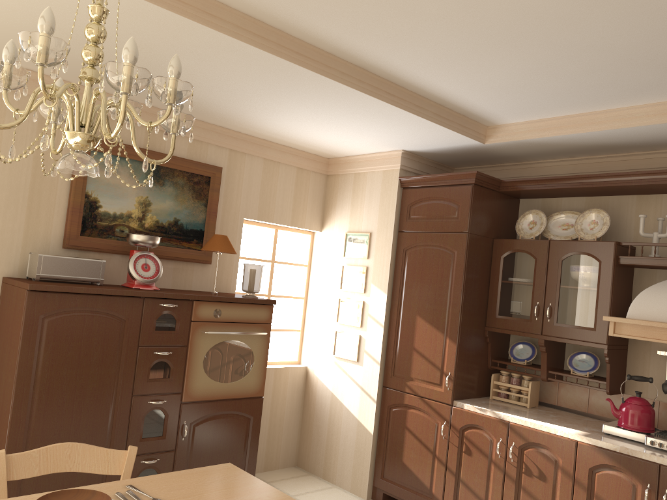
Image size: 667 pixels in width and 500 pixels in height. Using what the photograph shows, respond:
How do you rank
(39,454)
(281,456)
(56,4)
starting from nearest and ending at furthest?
(39,454)
(56,4)
(281,456)

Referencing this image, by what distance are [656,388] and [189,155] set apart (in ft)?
10.4

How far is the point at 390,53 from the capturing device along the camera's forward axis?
8.84 feet

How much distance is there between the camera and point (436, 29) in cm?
240

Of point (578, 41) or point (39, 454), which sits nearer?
point (39, 454)

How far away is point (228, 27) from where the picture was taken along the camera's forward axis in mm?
2423

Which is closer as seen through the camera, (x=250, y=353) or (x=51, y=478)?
(x=51, y=478)

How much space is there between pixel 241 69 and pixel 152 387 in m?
1.81

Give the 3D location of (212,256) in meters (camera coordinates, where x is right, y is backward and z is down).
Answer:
(-0.85, -4.03, 0.04)

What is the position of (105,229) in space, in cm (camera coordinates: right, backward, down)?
(-139, -353, -13)

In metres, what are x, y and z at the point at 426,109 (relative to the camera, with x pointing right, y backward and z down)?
(0.53, -3.32, -0.81)

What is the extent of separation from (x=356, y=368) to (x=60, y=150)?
10.3ft

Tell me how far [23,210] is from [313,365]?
240cm

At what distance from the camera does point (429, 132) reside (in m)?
3.61

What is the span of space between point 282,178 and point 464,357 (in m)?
1.90

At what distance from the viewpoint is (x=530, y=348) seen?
3850 millimetres

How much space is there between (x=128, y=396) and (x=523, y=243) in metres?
2.58

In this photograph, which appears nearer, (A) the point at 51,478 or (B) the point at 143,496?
(B) the point at 143,496

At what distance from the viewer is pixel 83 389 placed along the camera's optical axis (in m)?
3.02

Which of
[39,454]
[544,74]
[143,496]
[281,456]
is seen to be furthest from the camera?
[281,456]

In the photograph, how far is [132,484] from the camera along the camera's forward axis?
75.8 inches

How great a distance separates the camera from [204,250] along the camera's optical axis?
3.69 meters

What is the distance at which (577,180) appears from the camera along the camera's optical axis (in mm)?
3533
